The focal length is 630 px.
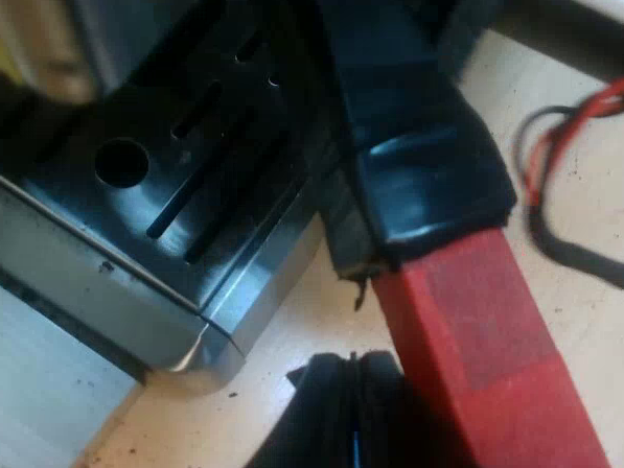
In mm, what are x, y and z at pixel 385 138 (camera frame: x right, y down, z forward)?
(11, -15, 96)

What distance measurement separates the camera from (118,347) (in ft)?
0.728

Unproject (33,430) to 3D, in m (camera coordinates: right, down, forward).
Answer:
(-0.090, 0.064, 0.208)

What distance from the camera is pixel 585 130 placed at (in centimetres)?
33.6

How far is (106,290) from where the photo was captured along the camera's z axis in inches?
8.72

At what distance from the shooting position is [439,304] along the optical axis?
89 mm

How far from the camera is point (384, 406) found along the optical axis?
9.2cm

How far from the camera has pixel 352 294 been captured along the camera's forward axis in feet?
0.958

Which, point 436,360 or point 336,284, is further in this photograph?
point 336,284

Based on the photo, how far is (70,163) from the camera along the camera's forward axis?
9.02 inches

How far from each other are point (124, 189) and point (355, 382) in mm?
151

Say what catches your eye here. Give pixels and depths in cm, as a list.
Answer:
- drip tray (91, 293): 22.1 cm
- pale beige tabletop (614, 334): 30.4 cm

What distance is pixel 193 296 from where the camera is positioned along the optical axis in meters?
0.224

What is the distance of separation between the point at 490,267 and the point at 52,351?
172 millimetres

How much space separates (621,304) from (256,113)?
7.92 inches

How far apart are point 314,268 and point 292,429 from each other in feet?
0.670

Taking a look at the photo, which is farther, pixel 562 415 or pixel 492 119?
pixel 492 119

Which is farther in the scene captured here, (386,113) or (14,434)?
(14,434)
